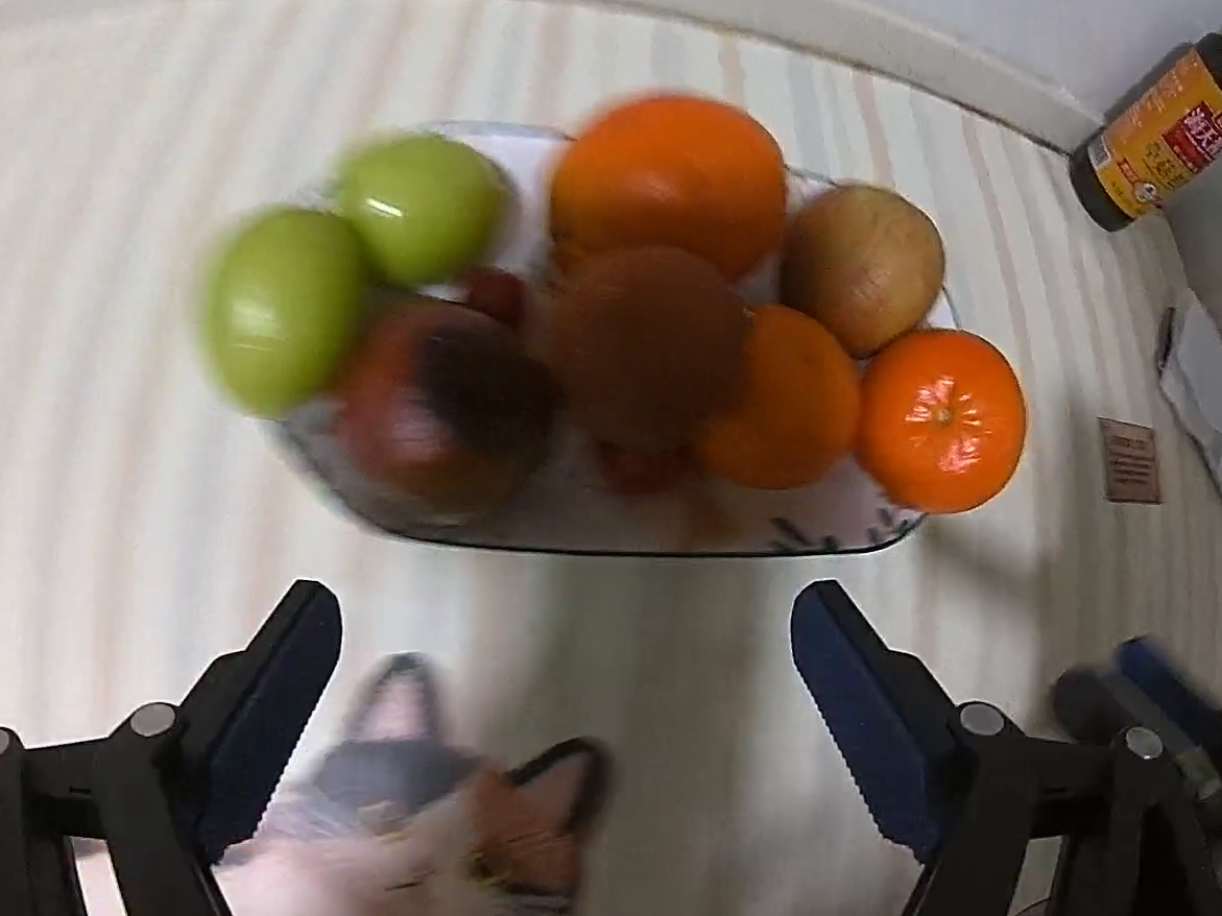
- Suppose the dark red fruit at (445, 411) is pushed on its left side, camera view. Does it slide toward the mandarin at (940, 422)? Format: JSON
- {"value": "yes"}
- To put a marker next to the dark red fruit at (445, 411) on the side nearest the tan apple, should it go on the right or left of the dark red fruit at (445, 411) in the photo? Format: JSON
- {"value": "right"}
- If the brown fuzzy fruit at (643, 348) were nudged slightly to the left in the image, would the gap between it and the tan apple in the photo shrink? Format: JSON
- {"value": "no"}
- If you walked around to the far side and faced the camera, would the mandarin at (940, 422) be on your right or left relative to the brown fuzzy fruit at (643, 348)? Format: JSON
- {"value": "left"}
